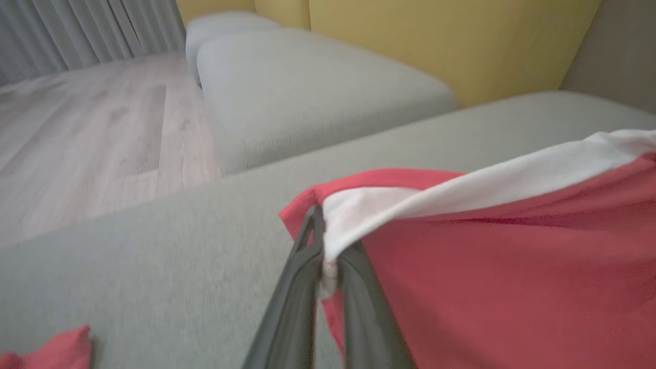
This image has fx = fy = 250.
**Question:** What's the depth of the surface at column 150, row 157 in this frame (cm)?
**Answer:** 105.0 centimetres

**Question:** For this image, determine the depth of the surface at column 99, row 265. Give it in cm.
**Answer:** 21.4 centimetres

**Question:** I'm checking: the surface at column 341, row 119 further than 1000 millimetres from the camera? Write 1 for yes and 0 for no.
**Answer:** 0

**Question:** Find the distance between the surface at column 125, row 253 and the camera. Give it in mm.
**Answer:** 222 millimetres

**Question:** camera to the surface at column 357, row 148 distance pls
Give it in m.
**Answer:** 0.338 metres

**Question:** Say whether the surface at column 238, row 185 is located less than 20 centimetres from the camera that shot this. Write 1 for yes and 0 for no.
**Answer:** 0

